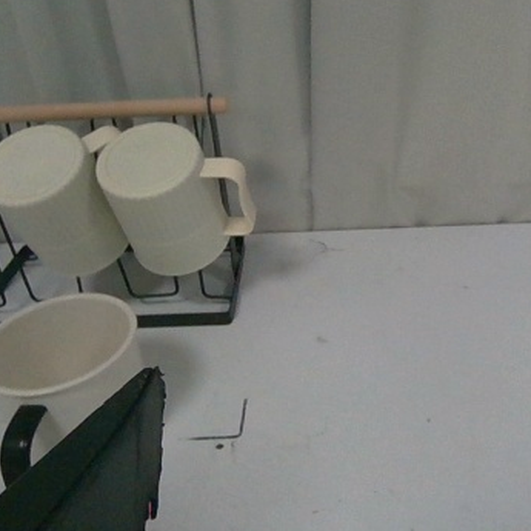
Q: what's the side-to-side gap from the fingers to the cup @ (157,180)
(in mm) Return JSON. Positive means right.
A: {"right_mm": -134}
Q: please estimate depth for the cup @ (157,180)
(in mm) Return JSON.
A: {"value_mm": 425}
